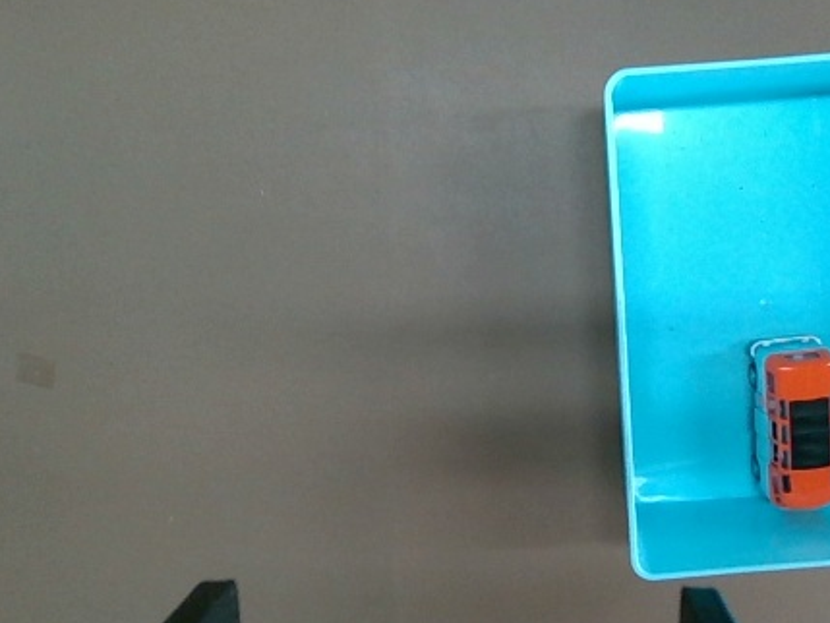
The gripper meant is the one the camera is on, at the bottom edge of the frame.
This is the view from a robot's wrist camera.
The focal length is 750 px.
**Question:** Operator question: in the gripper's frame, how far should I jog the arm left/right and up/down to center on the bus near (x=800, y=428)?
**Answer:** right by 21.0 centimeters, down by 4.6 centimeters

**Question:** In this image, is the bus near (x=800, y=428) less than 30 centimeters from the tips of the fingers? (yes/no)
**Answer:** no

